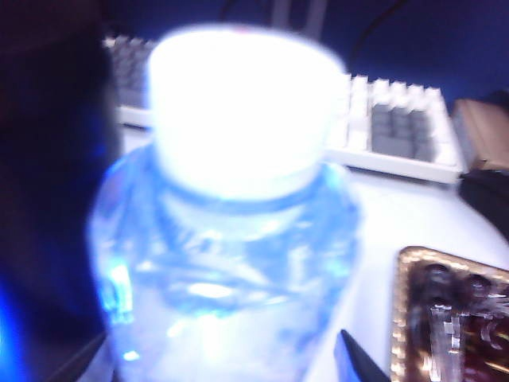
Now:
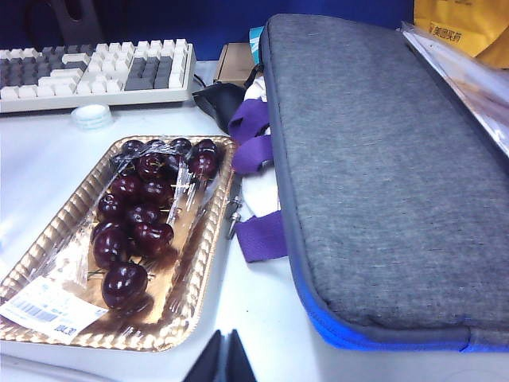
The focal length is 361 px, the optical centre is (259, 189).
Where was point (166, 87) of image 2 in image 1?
[431, 160]
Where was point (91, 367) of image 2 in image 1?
out of view
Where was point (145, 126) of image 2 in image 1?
[391, 209]
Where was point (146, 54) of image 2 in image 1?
[393, 102]
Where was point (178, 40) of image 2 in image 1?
[430, 89]
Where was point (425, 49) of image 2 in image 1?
out of view
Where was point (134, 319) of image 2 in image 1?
out of view
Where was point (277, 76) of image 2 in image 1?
out of view
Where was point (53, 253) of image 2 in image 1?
out of view
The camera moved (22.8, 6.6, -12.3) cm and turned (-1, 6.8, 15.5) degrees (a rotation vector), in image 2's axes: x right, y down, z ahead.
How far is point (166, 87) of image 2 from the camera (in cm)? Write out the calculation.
Match in image 1: (431, 160)
Lens distortion: small
Corrected for the turn = (431, 160) rotated by (1, -6.8, -15.5) degrees = (368, 118)
Disparity in x = 368 − 166 = 202 px
Pixels from centre = 368 − 259 = 109 px
Depth = (focal length × move right − pixels from centre × move ahead) / disparity = (361 × 22.8 − 109 × (-12.3)) / 202 = (8230.8 − (-1340.7)) / 202 = 9571.5 / 202 = 47.4 cm
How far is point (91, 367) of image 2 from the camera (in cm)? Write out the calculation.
Match in image 1: out of view, so can't triangulate
Estimated depth ≈ 22.4 cm
